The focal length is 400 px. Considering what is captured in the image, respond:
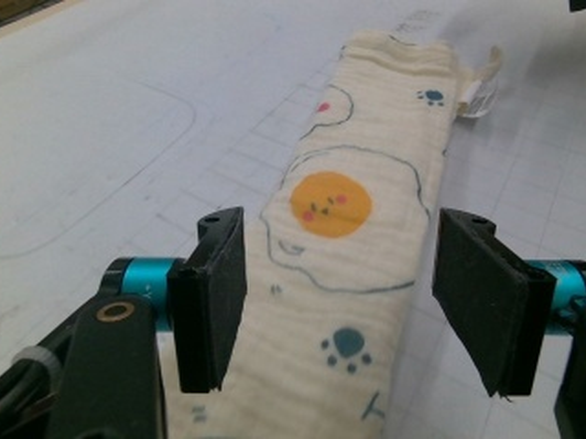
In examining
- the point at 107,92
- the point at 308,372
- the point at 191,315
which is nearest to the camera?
the point at 191,315

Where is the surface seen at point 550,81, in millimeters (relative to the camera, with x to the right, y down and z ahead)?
(178, -96, 268)

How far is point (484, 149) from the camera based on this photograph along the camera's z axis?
0.738 feet

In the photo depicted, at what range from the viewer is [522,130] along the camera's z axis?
0.234 m

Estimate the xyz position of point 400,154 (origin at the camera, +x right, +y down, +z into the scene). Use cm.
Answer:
(5.2, -3.2, 19.1)

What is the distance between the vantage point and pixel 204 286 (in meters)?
0.070

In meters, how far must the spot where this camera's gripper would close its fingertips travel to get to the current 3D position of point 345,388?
0.053

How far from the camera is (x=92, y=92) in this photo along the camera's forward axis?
27.8 cm

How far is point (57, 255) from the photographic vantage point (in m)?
0.186

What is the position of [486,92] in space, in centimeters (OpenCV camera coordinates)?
(12.1, -8.0, 24.4)

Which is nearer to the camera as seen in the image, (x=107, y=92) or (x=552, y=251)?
(x=552, y=251)

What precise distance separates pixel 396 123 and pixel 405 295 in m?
0.102

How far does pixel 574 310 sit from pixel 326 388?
0.269 feet

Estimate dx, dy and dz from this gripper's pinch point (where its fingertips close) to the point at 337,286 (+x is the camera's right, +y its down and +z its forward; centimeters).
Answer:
(0.4, 1.9, 3.6)

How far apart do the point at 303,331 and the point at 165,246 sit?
83mm

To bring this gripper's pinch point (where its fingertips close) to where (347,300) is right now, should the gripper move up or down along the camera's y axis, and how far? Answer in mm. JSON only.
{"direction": "down", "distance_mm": 24}

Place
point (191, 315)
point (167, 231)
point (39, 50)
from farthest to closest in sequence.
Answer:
point (39, 50)
point (167, 231)
point (191, 315)

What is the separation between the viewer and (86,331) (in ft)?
0.206

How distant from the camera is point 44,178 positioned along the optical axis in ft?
0.728

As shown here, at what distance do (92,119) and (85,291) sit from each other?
5.24 inches

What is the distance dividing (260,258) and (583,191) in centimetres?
17.0

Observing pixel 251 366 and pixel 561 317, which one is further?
pixel 251 366

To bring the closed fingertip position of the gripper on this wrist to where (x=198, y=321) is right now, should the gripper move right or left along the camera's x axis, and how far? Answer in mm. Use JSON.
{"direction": "left", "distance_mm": 30}

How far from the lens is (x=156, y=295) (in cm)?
7.7

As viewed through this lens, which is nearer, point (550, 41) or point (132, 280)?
point (132, 280)

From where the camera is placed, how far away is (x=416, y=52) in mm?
247

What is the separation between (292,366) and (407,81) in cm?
17.8
